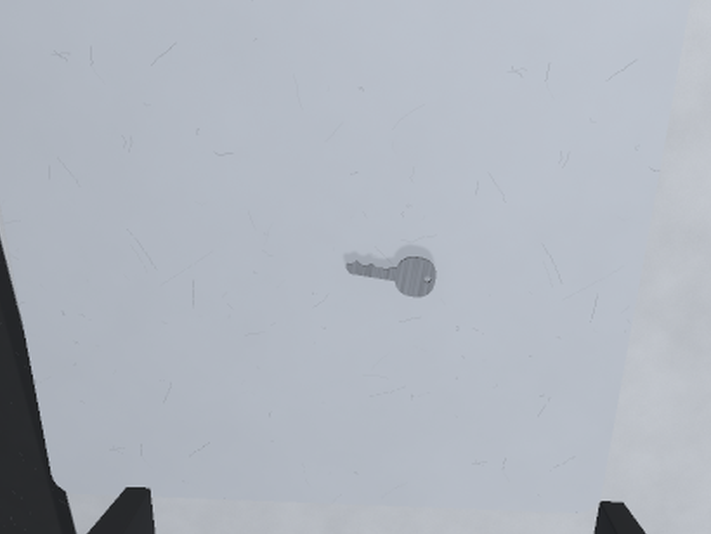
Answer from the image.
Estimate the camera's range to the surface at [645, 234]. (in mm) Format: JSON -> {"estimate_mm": 338}
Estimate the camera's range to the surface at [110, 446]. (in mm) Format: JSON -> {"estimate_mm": 401}
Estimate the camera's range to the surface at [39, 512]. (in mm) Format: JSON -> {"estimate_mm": 1399}
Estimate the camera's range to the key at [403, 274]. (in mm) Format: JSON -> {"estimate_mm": 352}
